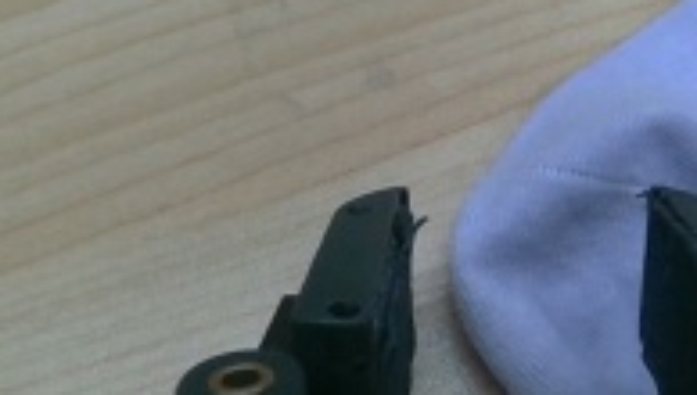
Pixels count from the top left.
Q1. What distance is the point at 562,242 from the camera at (cm)? Digits only.
A1. 9.8

Q2. What distance separates the point at 504,34 from the camera (cm)? Digits only.
A2. 14.1

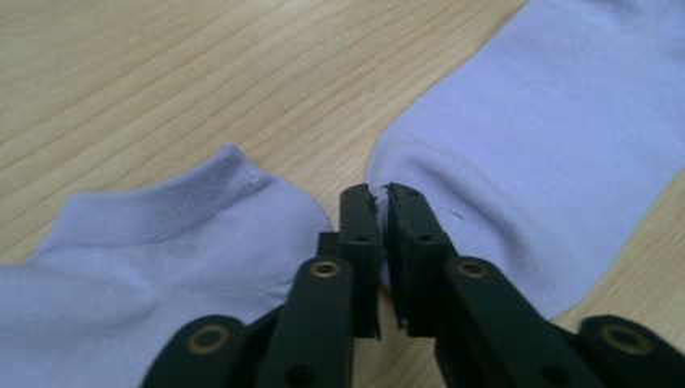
Q3. What distance is the point at 655,278 from the camera at (cm)? Digits only.
A3. 11.2

Q4. What distance separates the point at 278,241 from the camera (cm)? Digits only.
A4. 10.1

